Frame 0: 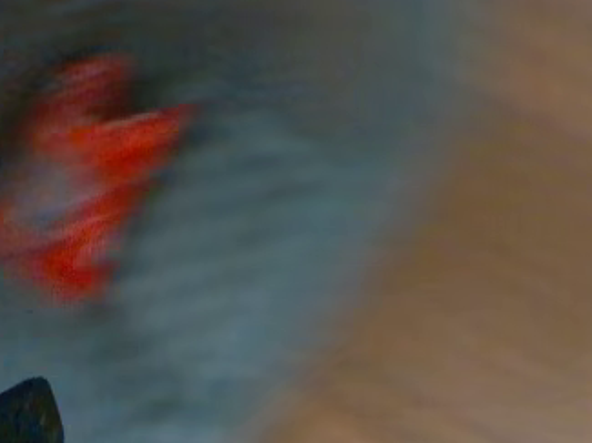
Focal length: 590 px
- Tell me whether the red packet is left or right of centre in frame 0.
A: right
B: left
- B
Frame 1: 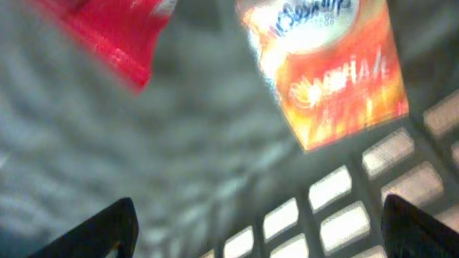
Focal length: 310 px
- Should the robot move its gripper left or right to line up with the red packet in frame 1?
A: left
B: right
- B
